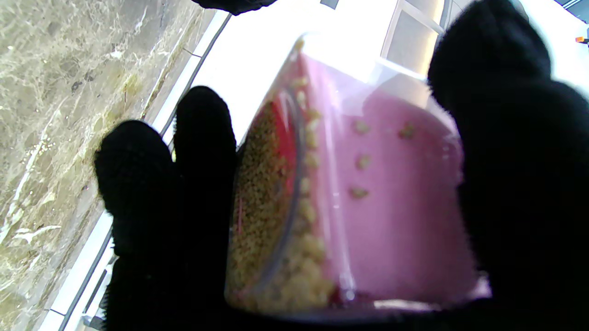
spatial distance point column 191, row 25 to point column 100, row 18 (centimetres):
25.0
range to point column 100, row 18 (centimetres):
22.0
point column 81, row 146 depth (centimetres):
27.7
point column 233, row 111 distance from viewpoint (centimetres):
48.2
distant one of point column 191, row 25, point column 94, row 88:
point column 191, row 25
distance from point column 233, row 111 to point column 20, row 60 (centimetres):
32.6
deeper object, point column 242, row 86 vs point column 20, row 60:
point column 242, row 86
